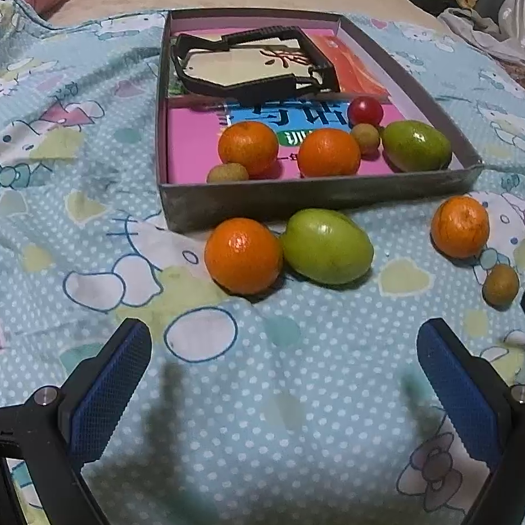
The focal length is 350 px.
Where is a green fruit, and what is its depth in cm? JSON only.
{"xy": [325, 246], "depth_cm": 17.4}
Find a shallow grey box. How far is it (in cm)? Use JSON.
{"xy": [191, 208], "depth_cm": 18.3}
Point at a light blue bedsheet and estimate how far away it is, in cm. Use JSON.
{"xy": [285, 426], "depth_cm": 13.2}
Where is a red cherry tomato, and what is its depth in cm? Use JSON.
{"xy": [366, 109], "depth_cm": 26.1}
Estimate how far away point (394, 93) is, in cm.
31.9
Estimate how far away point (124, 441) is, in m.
0.108
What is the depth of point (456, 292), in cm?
19.1
